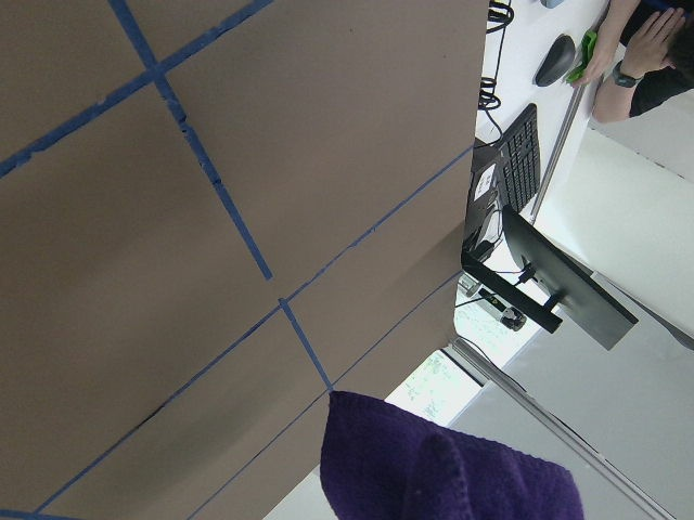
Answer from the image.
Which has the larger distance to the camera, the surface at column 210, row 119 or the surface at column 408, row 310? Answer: surface at column 408, row 310
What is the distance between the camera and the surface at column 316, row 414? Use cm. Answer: 110.0
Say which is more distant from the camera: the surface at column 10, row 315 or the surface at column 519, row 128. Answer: surface at column 519, row 128
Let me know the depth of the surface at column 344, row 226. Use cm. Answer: 69.9
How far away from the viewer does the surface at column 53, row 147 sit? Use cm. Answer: 35.7
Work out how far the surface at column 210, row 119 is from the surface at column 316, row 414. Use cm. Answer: 80.6
